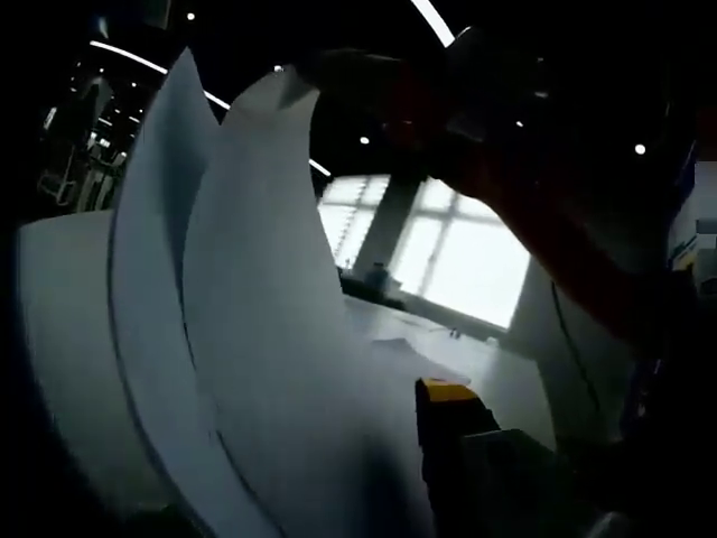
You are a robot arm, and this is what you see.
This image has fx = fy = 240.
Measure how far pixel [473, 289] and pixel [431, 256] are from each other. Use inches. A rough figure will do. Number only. 28
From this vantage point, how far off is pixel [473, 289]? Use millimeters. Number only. 2503
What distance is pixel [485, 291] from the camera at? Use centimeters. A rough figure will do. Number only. 241
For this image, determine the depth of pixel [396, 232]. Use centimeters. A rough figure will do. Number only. 343
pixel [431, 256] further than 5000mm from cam No
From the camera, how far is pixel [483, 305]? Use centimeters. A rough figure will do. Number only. 237
